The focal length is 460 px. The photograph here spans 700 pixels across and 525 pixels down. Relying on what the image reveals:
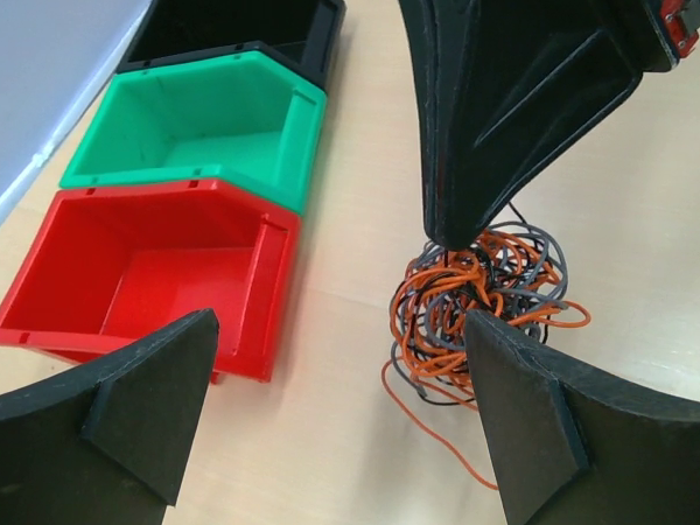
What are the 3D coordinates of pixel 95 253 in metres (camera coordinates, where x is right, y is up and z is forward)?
(-0.201, 0.007, 0.360)

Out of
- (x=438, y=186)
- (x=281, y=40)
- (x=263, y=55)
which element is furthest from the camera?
(x=281, y=40)

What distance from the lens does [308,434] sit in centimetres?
28.5

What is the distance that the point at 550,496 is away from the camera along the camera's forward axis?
85 millimetres

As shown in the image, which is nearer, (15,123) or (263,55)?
(263,55)

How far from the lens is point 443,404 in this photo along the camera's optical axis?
271mm

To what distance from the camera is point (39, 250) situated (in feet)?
1.05

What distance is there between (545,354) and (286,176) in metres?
0.27

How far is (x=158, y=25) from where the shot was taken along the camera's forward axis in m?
0.43

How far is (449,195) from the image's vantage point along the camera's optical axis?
0.485 feet

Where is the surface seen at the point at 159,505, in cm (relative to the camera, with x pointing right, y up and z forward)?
(-4.5, -5.8, 10.7)

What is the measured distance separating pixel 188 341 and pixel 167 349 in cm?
1.4

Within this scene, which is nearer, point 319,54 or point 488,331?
point 488,331

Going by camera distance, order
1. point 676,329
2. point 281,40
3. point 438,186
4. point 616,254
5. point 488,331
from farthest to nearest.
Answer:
point 281,40, point 616,254, point 676,329, point 438,186, point 488,331

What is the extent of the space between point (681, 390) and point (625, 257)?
0.08 meters

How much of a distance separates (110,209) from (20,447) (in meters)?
0.31

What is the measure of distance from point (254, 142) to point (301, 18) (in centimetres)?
13.9

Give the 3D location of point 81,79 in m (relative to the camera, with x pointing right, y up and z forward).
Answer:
(-0.324, 0.220, 0.551)

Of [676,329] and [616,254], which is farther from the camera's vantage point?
[616,254]

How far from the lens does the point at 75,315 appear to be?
1.125ft

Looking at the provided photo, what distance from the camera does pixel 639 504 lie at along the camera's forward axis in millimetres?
61

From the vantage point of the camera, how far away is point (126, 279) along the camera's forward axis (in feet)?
1.26

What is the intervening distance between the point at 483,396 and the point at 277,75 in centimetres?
31.1
